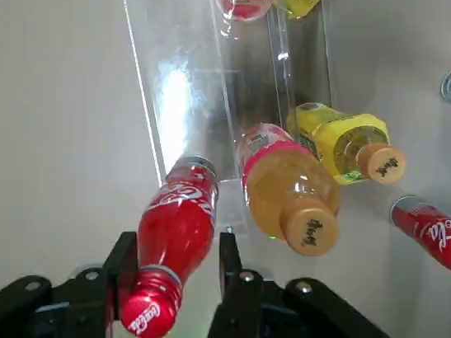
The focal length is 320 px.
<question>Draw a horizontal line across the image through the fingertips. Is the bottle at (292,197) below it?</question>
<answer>No.</answer>
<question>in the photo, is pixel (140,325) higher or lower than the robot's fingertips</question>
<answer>Pixel (140,325) is lower in the photo.</answer>
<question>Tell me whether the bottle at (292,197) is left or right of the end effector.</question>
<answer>My answer: right.</answer>
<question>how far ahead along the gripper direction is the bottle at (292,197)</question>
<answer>Estimated 4.6 cm.</answer>
